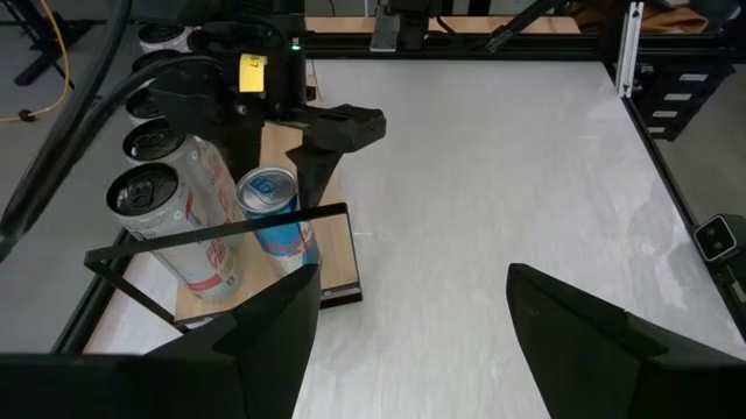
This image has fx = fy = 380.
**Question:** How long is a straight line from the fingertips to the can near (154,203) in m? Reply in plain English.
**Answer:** The can near (154,203) sits 0.253m from the gripper's fingertips.

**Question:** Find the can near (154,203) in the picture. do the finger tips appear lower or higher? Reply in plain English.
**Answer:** The finger tips are lower in the picture.

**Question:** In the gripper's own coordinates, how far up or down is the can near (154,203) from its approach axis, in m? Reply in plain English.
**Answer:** For the arm to point straight at the can near (154,203), its up/down shift in the gripper's frame is 0.035m down.

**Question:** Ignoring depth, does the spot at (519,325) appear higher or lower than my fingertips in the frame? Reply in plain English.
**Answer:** In the frame, the spot at (519,325) appears lower than the fingertips.

